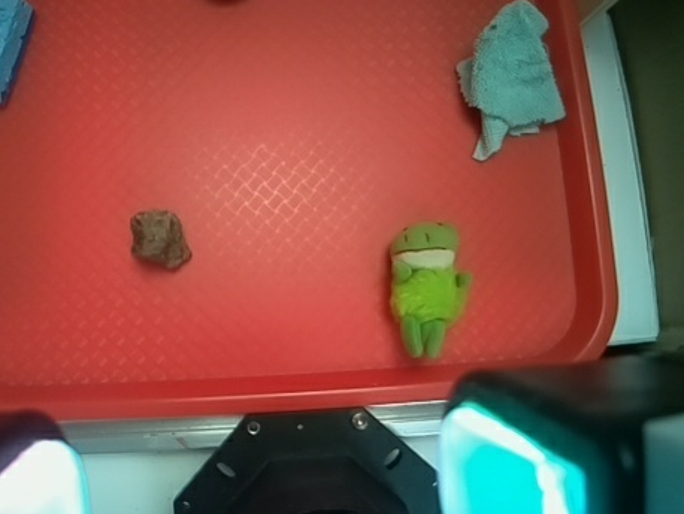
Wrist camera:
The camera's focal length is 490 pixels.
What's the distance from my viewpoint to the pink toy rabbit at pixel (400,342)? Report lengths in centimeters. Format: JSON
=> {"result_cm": null}
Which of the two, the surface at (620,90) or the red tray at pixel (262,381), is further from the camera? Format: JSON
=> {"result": "surface at (620,90)"}
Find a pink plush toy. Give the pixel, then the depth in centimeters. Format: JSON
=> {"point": null, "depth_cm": null}
